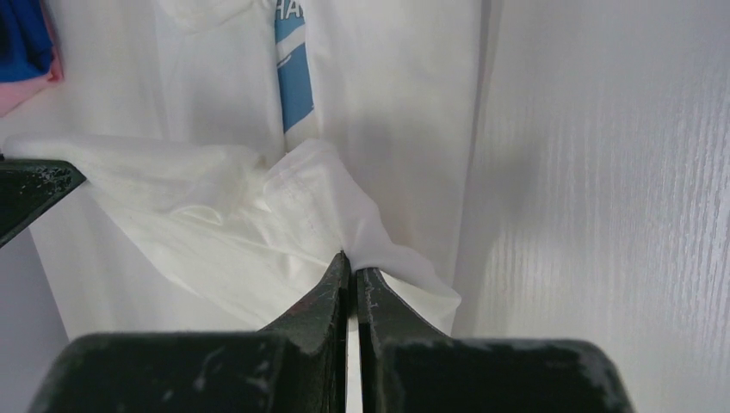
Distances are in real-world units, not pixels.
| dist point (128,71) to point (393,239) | 26 centimetres |
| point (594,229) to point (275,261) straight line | 16 centimetres |
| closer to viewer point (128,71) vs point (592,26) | point (592,26) |
